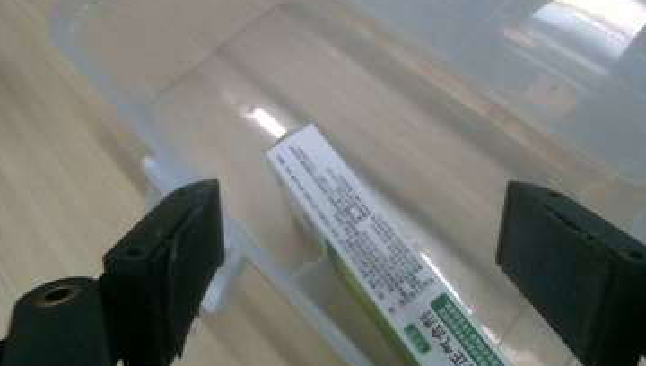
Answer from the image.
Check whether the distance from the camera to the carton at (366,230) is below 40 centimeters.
yes

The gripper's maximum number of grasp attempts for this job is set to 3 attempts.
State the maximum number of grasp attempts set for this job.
The maximum is 3 grasp attempts.

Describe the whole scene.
A long white and green box with printed text lies inside a clear plastic container. The container rests on a light wood-grain surface, and two black gripper fingers come in from the left and right edges of the view.

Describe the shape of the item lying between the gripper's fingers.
A long, narrow rectangular box.

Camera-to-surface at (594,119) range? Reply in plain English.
The depth at the surface at (594,119) is 28.4 centimeters.

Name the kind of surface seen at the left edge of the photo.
A light wood-grain surface.

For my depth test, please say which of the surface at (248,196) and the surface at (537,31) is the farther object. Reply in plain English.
Between the surface at (248,196) and the surface at (537,31), the more distant from the lens is the surface at (537,31).

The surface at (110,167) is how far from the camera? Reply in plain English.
From the viewpoint of this photo, the surface at (110,167) is 29.7 centimeters away.

